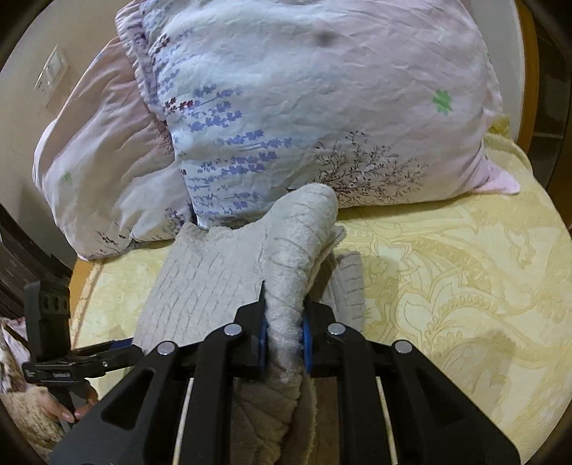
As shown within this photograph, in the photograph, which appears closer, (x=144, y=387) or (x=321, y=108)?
(x=144, y=387)

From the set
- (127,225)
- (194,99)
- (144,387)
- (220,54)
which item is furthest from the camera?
(127,225)

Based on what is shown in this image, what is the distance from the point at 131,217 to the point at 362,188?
0.338 m

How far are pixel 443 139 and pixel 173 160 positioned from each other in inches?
13.04

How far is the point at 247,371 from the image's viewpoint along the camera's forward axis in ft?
0.220

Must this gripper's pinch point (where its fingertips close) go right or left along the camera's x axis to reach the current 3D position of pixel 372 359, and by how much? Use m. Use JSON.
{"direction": "right", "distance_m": 0.031}

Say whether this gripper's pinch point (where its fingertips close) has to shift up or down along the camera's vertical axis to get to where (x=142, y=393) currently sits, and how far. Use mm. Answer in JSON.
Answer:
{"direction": "down", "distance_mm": 17}

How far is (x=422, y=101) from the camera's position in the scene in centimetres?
13.4

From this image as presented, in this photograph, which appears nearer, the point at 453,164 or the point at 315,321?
the point at 315,321

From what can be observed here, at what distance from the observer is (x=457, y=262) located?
0.563ft

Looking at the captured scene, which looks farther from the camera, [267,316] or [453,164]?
[453,164]

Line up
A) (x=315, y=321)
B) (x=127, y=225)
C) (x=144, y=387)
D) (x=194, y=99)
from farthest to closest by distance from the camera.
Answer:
1. (x=127, y=225)
2. (x=194, y=99)
3. (x=315, y=321)
4. (x=144, y=387)

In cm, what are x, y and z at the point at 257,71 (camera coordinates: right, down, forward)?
(-2.3, -13.9, 14.9)

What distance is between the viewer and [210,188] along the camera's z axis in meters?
0.240

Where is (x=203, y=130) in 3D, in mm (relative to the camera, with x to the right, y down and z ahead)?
(-81, -105, 193)

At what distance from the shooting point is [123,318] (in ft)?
0.891

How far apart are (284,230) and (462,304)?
0.592 ft

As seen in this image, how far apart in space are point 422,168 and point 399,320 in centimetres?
14.3

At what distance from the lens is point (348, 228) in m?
0.243

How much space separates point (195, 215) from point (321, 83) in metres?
0.257

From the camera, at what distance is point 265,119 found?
0.175 meters

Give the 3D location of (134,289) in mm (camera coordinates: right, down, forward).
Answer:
(-253, 93, 300)

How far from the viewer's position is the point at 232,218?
0.262 m

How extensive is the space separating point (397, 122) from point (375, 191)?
2.93 inches

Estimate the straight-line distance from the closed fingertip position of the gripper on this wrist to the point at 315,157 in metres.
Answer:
0.124

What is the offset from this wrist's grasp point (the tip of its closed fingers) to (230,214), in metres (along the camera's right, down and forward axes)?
(-0.066, -0.060, 0.125)

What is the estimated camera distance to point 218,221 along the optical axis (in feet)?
0.889
